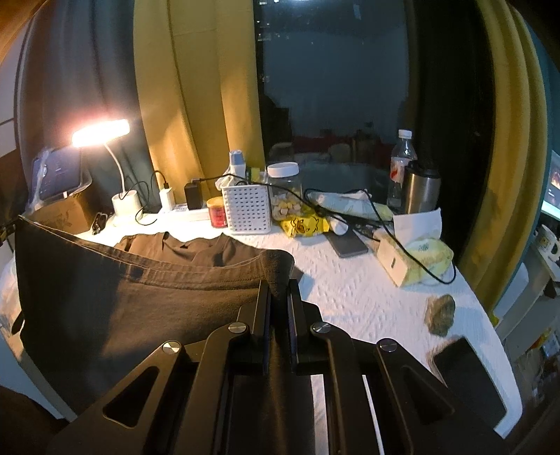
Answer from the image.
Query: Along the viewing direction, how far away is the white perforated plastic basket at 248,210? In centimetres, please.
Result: 45.1 centimetres
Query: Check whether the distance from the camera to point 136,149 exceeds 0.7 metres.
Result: No
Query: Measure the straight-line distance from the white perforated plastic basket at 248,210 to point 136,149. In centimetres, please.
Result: 38.5 centimetres
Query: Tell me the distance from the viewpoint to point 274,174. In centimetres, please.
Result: 42.0 centimetres
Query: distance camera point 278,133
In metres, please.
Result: 0.626 metres
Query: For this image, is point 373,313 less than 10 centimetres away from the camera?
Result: No
